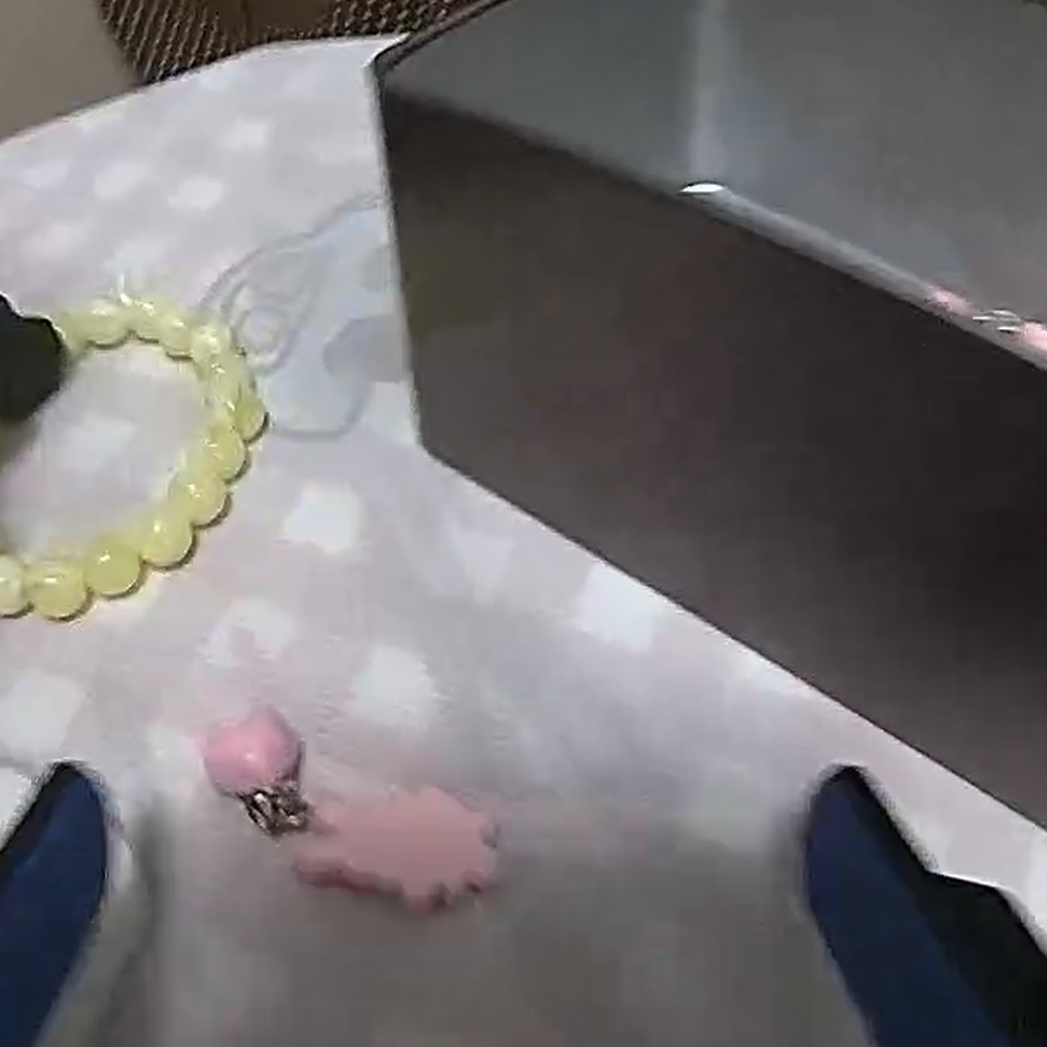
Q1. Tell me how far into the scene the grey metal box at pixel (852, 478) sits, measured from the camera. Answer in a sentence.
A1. The grey metal box at pixel (852, 478) is at a depth of 4.5 inches.

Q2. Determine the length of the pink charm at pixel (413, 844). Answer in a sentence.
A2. The longest measurement of the pink charm at pixel (413, 844) is around 1.0 inches.

